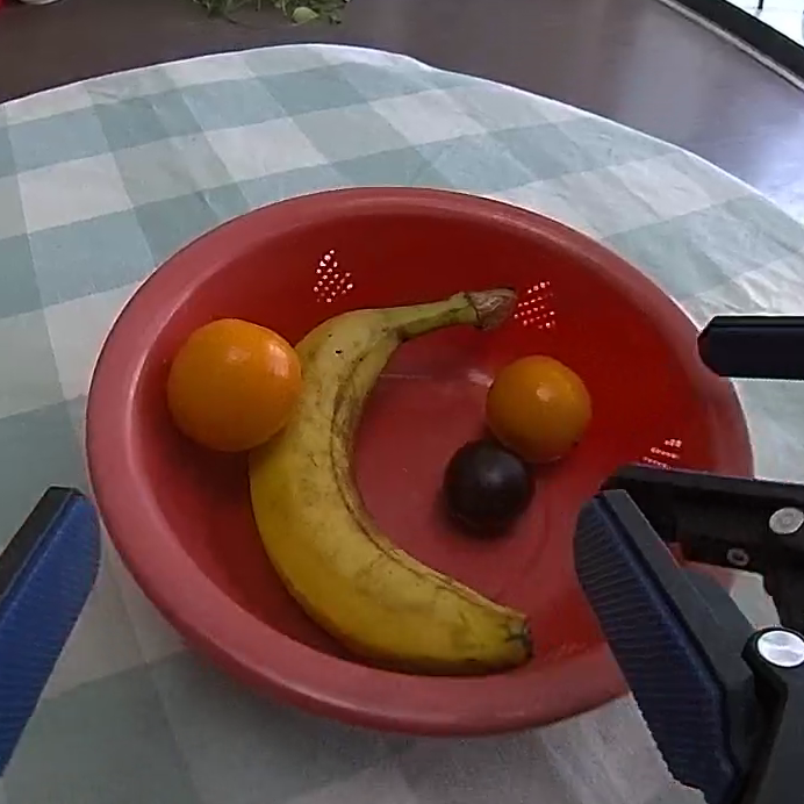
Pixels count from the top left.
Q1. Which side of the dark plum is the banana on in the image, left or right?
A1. left

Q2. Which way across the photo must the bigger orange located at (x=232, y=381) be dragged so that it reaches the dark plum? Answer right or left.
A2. right

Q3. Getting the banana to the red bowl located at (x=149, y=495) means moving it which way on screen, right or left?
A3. left

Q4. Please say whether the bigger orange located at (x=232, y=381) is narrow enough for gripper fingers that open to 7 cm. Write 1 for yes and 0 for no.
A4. 1

